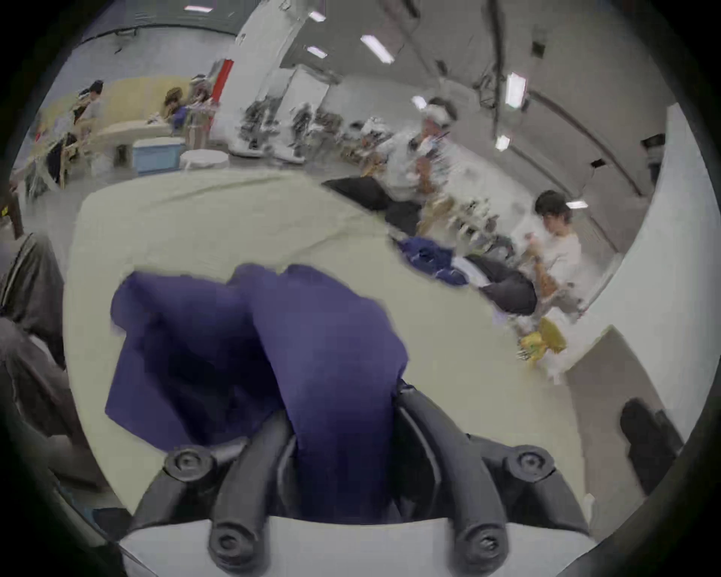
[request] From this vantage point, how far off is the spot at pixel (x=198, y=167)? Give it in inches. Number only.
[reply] 31.3
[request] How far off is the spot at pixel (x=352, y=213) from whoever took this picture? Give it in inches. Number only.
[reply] 35.1
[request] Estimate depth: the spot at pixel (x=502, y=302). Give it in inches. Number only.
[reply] 38.6
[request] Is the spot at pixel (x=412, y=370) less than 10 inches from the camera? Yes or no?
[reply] no
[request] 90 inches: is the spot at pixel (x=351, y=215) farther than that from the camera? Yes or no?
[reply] no
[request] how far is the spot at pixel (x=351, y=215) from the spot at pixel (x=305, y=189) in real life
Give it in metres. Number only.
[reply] 0.267
